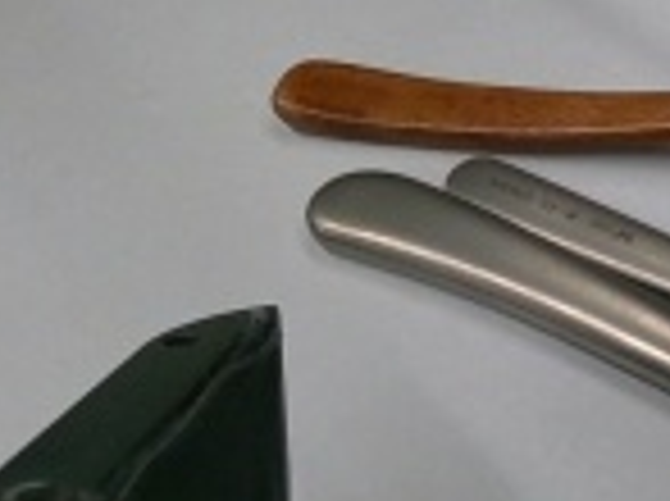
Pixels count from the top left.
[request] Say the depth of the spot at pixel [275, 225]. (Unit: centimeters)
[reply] 18.4 centimeters
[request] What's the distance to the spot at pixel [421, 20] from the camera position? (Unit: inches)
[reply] 8.5 inches
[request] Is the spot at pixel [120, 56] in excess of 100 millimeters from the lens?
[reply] yep
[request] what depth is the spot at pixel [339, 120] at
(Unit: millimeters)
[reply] 193 millimeters
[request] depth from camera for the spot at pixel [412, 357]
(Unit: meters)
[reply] 0.157 meters
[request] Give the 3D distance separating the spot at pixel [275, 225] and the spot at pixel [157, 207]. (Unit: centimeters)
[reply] 2.4 centimeters
